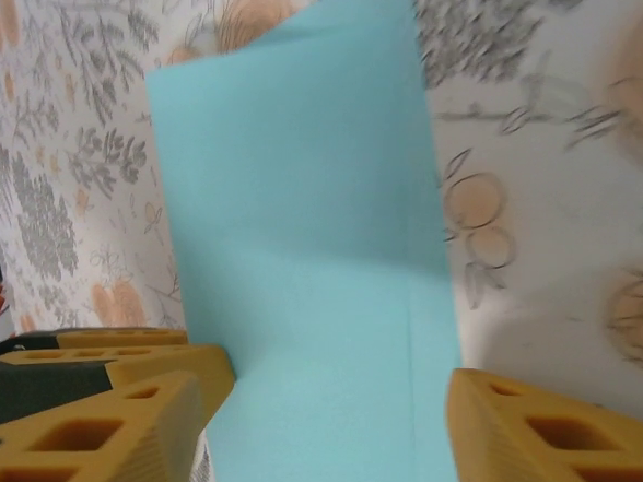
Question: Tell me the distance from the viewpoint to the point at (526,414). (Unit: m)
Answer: 0.072 metres

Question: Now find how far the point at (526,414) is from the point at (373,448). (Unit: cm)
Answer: 6.4 centimetres

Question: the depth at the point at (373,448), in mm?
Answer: 124 millimetres

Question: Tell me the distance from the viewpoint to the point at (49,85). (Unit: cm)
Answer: 25.4 centimetres

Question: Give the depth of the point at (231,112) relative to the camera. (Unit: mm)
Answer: 132 millimetres

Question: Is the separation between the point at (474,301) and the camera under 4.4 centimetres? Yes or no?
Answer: No

